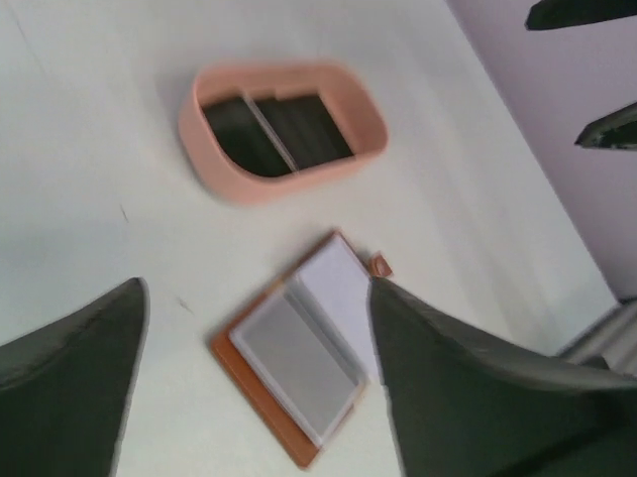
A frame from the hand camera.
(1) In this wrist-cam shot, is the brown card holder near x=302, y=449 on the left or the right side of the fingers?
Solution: Right, judging by the image.
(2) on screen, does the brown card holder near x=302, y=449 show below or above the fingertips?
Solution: In the picture, the brown card holder near x=302, y=449 is below the fingertips.
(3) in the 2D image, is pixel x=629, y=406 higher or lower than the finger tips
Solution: In the 2D image, pixel x=629, y=406 appears lower than the finger tips.
